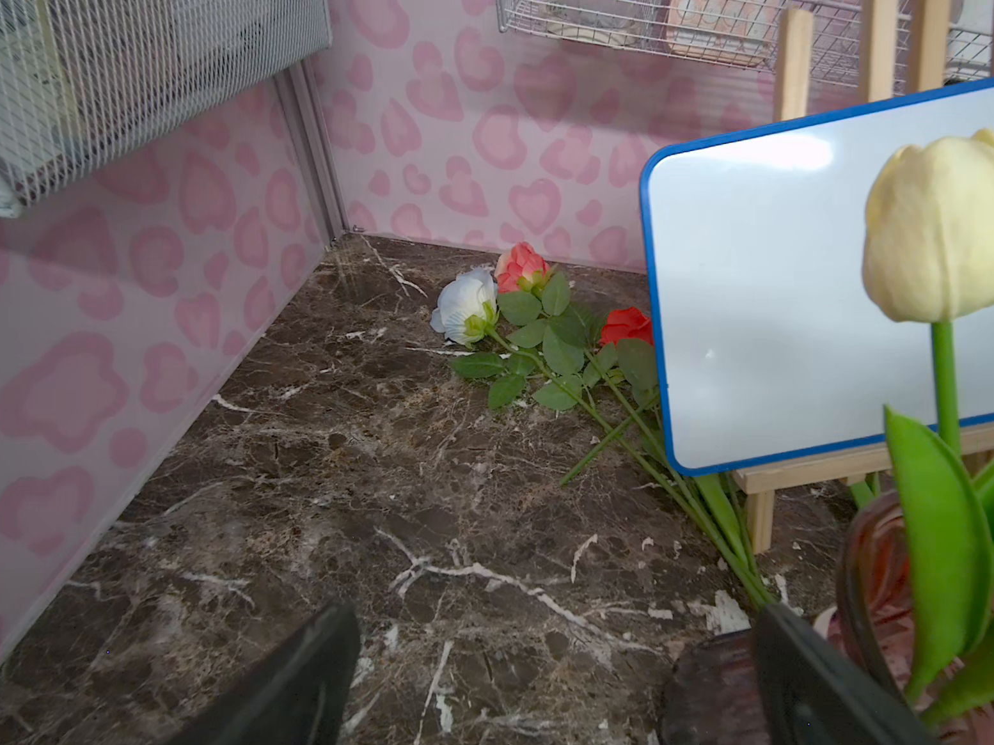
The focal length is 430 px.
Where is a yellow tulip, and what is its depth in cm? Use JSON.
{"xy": [948, 257], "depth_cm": 10.6}
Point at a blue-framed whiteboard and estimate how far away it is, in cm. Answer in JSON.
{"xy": [782, 358], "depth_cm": 27.5}
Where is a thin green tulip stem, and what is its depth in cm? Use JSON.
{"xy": [940, 329], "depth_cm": 12.2}
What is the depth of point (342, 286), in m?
0.53
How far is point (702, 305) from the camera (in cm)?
26.4
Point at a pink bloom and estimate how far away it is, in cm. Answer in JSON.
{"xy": [522, 273], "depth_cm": 51.4}
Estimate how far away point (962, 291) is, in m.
0.11
